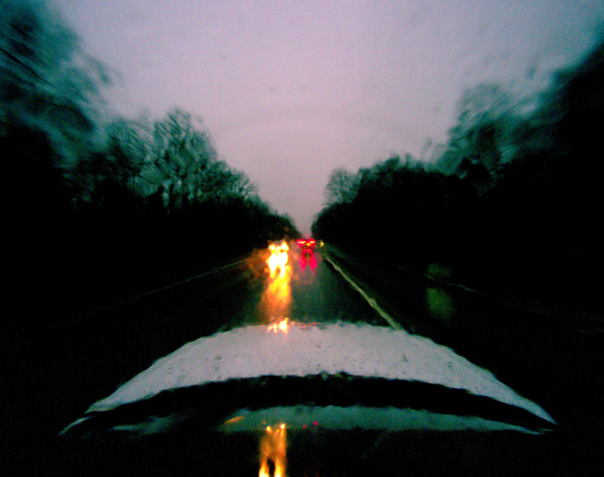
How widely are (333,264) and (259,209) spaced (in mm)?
35466

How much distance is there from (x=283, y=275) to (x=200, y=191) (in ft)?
83.7

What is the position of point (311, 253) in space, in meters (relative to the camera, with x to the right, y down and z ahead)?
(0.62, 1.82, 25.65)

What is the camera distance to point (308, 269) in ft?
83.7

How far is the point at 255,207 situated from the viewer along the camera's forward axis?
148ft

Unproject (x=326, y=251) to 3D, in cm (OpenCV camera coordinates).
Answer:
(224, 165, 2554)

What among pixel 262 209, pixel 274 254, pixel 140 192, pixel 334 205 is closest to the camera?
pixel 140 192

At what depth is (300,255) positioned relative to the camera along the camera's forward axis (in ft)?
83.8

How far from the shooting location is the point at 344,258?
1698cm

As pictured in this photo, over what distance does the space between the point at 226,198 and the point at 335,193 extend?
26433 mm

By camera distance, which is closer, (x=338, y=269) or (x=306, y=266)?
(x=338, y=269)

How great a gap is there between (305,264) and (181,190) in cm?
1608

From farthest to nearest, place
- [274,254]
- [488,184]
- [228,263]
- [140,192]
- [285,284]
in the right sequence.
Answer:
[274,254] → [228,263] → [140,192] → [488,184] → [285,284]

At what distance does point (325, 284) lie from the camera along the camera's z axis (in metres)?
7.43

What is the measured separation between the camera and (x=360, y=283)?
7.92 m

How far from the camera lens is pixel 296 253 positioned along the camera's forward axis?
83.5ft

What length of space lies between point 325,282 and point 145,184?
40.4 feet

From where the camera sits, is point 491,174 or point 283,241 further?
point 283,241

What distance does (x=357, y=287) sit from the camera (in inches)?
273

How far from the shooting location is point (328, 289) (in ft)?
21.7

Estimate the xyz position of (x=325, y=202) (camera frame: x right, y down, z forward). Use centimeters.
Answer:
(419, -726, 4864)

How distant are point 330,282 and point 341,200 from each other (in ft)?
137

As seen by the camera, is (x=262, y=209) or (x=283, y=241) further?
(x=262, y=209)
